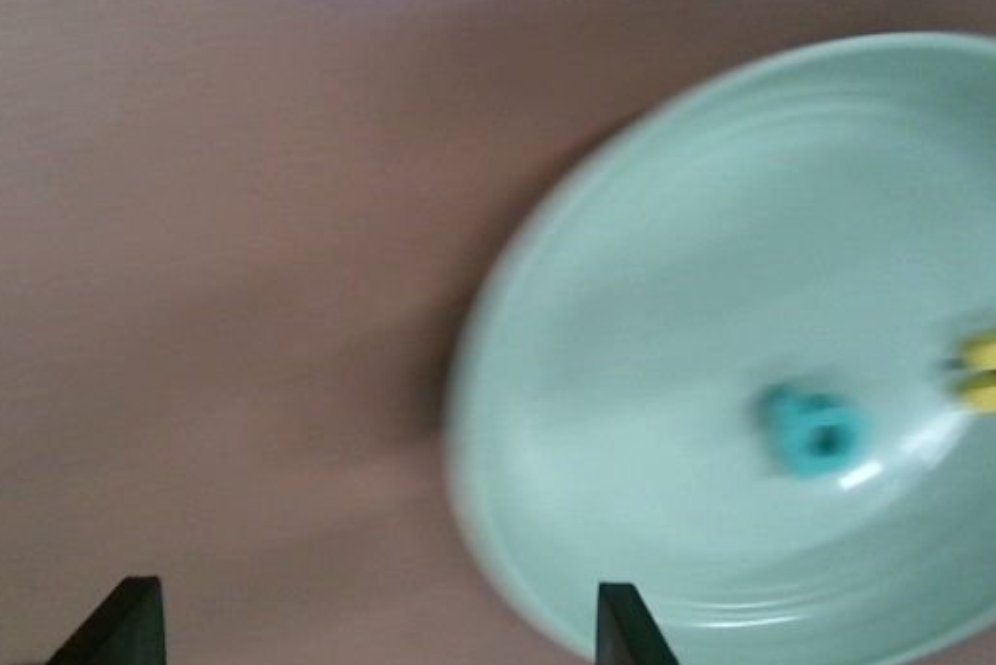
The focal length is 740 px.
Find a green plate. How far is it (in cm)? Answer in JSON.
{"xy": [824, 215], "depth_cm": 20.1}
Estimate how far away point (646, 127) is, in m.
0.183
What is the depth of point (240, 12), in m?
0.180
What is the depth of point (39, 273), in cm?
20.5
